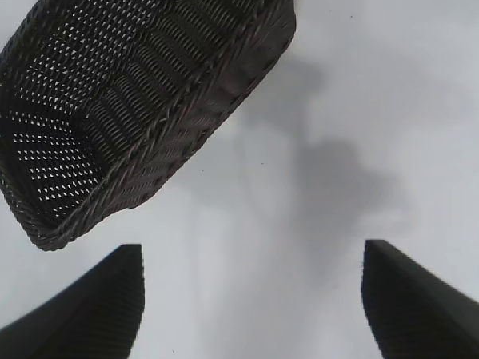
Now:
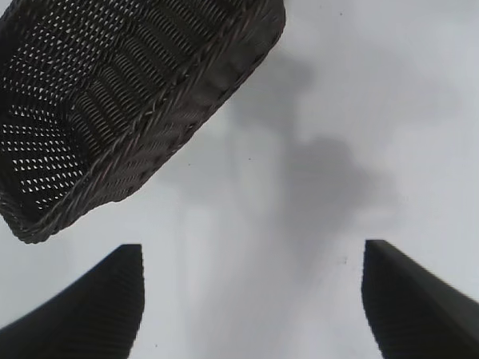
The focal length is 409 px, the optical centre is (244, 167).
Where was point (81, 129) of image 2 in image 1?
[96, 137]
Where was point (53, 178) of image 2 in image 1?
[68, 186]
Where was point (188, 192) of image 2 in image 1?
[200, 195]
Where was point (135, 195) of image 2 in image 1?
[150, 201]
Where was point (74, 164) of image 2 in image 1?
[89, 172]
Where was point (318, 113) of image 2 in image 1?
[329, 115]
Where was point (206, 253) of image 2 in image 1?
[218, 255]
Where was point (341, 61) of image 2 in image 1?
[351, 63]
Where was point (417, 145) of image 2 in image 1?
[429, 148]
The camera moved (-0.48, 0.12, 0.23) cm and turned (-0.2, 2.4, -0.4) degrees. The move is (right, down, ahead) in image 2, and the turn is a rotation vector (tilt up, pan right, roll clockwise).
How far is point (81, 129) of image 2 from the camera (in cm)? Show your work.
Same point in image 1: (96, 137)
Lens distortion: small
Corrected for the turn = (96, 137) rotated by (0.2, -2.4, 0.4) degrees = (76, 134)
Shift in x = 76 - 81 = -5 px, too small to triangulate
Depth ≈ 37.7 cm
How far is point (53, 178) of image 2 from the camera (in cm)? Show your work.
Same point in image 1: (68, 186)
Lens distortion: small
Corrected for the turn = (68, 186) rotated by (0.2, -2.4, 0.4) degrees = (47, 184)
Shift in x = 47 - 53 = -6 px, too small to triangulate
Depth ≈ 34.7 cm
